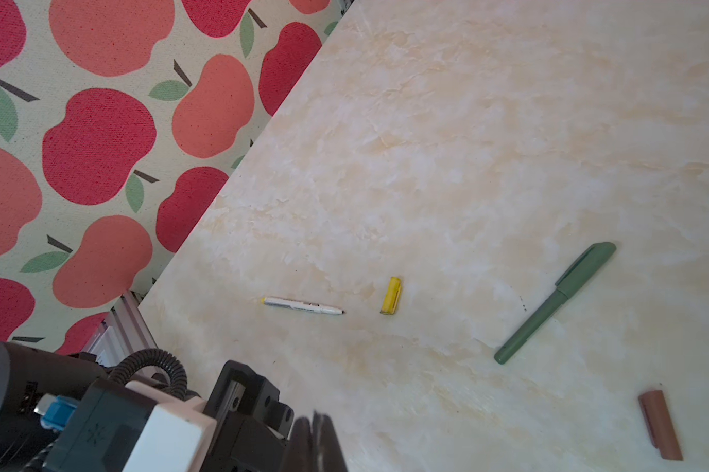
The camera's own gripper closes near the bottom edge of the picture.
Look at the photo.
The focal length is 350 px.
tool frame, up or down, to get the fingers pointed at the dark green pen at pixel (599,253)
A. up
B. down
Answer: B.
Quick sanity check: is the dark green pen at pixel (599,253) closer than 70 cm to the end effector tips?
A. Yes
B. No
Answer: A.
